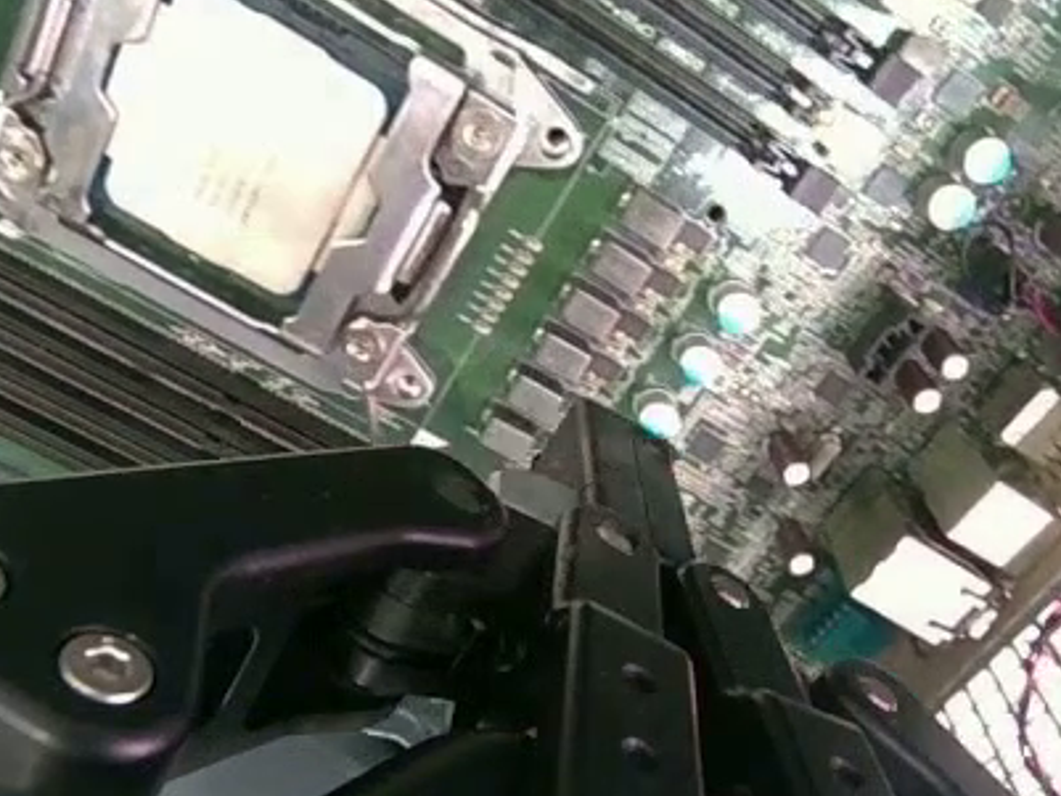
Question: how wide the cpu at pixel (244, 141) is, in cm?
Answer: Approximately 4.4 centimetres.

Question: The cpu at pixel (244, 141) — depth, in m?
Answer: Depth: 0.185 metres.

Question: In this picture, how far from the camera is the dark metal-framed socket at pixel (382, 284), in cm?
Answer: I'd estimate 19.9 centimetres.

